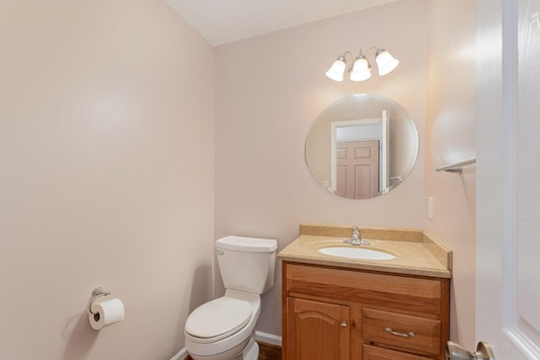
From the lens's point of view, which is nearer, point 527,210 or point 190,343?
point 527,210

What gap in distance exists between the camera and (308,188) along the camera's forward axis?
75.7 inches

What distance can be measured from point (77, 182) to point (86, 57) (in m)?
0.59

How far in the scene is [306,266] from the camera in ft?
4.44

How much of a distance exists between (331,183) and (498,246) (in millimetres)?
1453

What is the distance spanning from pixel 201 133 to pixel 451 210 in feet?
5.59

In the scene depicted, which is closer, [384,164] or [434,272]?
[434,272]

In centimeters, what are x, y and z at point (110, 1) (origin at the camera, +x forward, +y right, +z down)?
(131, -83, -92)

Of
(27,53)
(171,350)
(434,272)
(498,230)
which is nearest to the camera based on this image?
(498,230)

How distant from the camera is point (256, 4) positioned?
1.74 meters

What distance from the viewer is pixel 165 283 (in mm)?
1589

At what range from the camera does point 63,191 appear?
1061 millimetres

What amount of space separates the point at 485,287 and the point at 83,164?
1.48 metres

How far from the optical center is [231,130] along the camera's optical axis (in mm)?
2143

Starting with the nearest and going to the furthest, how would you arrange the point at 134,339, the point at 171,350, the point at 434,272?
the point at 434,272
the point at 134,339
the point at 171,350

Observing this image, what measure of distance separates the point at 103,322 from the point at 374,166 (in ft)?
5.92

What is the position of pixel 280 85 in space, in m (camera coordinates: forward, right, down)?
(2.02, 0.07, -0.74)

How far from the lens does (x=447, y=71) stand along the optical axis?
1271mm

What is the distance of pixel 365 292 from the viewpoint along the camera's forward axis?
125cm

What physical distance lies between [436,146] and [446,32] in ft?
1.81

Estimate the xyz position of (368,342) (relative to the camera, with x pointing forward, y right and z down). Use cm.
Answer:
(123, 49, 82)

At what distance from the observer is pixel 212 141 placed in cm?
216

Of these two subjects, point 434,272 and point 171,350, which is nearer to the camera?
point 434,272
